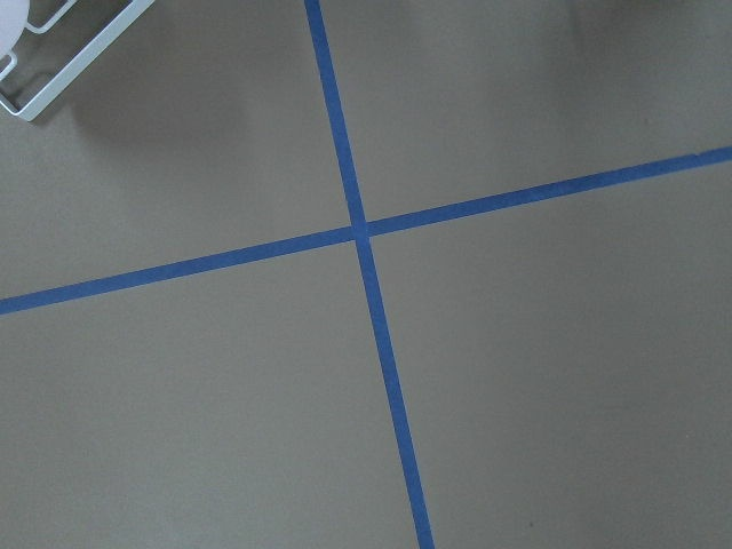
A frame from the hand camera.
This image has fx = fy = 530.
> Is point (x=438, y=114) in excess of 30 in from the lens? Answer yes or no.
No
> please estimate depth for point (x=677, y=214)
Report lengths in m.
That's 0.360 m.
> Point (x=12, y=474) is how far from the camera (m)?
Roughly 0.365 m from the viewpoint.
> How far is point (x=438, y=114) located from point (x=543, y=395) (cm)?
Straight line: 20.3 cm.
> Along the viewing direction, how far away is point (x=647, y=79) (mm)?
About 360 mm from the camera.
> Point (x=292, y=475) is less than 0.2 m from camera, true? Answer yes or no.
No
